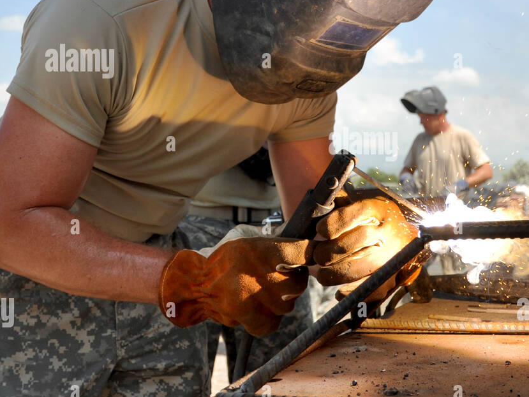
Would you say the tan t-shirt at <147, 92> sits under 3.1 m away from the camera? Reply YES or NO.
YES.
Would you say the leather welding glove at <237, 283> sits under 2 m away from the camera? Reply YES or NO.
YES.
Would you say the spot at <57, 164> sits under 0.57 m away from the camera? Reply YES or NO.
NO.
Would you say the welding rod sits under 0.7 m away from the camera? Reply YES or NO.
NO.
